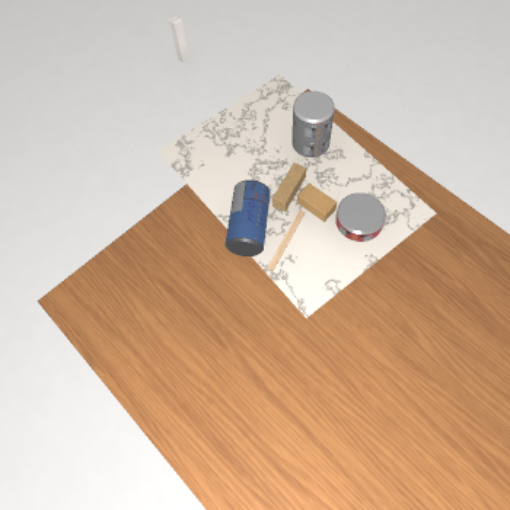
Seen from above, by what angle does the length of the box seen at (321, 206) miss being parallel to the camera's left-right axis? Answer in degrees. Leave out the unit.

41

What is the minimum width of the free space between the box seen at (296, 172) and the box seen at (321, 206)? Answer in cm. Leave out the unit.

1.0

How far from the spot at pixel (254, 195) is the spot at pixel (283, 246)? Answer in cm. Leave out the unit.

10.4

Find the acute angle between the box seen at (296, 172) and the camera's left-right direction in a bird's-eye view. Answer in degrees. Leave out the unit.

62

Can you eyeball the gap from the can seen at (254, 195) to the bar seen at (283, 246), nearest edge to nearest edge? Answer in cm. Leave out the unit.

2.3

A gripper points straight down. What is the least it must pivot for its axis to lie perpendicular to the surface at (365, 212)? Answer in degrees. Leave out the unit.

0

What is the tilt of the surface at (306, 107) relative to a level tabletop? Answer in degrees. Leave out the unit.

1

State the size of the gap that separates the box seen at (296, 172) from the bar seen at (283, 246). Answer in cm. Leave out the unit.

2.2

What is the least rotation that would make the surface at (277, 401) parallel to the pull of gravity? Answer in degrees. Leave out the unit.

90

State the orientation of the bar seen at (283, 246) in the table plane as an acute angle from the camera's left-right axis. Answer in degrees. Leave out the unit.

62

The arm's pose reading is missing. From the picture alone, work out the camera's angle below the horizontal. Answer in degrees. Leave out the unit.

64

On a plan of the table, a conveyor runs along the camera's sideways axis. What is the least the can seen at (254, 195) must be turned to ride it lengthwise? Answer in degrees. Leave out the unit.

83

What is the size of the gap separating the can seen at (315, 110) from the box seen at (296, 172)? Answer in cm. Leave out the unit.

3.9

